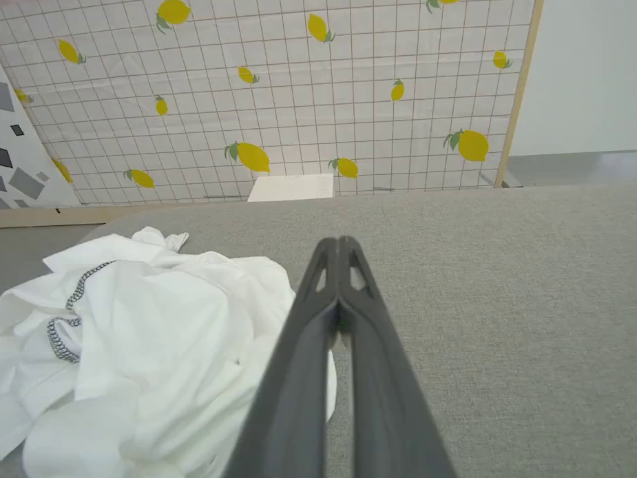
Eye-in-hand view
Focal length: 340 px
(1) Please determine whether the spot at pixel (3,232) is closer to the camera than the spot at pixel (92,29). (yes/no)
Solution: no
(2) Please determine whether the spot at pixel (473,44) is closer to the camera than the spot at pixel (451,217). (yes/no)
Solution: no
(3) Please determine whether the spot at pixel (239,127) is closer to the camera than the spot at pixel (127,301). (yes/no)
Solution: no
